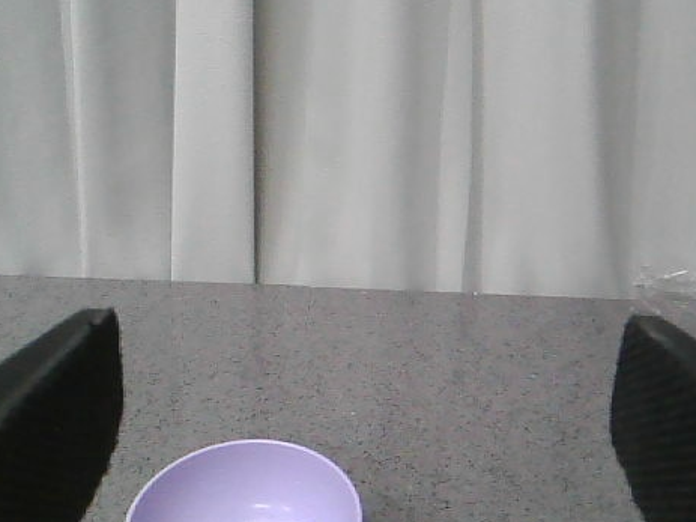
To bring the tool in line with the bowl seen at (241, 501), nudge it left.
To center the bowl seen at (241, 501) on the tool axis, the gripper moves 0.084 meters to the left and 0.299 meters down.
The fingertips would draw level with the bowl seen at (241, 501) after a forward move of 0.278 meters.
